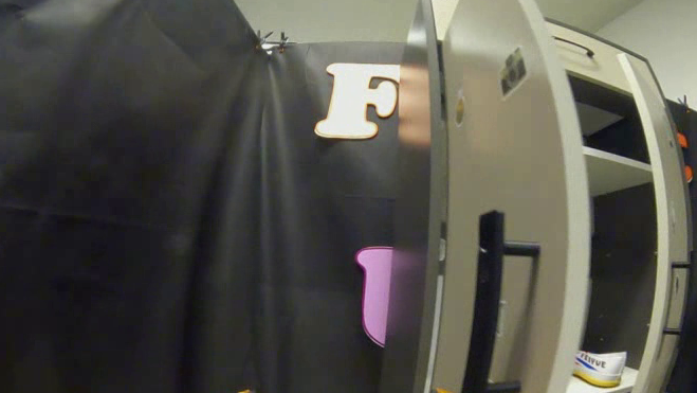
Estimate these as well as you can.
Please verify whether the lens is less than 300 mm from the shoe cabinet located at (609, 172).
no
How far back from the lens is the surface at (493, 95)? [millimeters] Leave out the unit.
259
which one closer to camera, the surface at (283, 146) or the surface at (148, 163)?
surface at (148, 163)
